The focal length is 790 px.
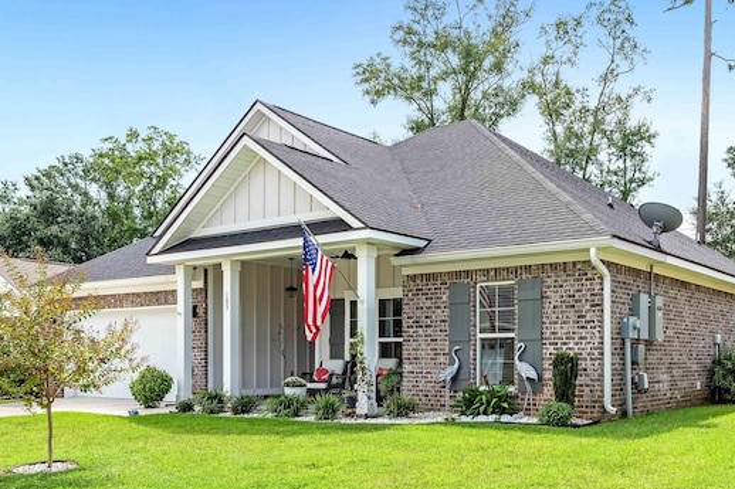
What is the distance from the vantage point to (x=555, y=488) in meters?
7.00

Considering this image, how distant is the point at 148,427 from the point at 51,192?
1106 inches

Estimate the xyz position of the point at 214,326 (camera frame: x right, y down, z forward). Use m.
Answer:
(-3.37, 1.82, 17.51)

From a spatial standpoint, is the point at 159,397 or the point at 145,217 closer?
the point at 159,397

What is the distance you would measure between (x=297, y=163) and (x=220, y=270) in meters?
4.23

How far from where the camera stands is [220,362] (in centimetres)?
1754

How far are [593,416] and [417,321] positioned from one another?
3.47 meters

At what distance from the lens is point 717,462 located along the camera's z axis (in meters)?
7.81

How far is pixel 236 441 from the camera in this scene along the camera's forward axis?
34.9ft

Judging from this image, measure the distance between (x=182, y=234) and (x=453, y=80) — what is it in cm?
1869

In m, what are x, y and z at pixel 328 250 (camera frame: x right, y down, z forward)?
(-0.71, 0.10, 14.44)

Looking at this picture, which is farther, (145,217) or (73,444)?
(145,217)

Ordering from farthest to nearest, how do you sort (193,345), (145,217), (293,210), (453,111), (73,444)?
(145,217) > (453,111) > (193,345) > (293,210) > (73,444)

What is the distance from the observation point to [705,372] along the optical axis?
15.4m

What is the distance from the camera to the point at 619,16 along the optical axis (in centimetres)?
3134

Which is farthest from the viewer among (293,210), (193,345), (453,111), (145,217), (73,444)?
(145,217)

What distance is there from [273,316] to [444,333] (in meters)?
6.27

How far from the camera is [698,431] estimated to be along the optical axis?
33.5 feet

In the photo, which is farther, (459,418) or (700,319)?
(700,319)

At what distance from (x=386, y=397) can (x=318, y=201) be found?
380 cm

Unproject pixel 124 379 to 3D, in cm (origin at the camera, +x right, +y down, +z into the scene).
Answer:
(-591, 328, 1928)

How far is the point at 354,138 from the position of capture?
63.1 feet

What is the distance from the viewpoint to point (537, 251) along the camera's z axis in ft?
39.7
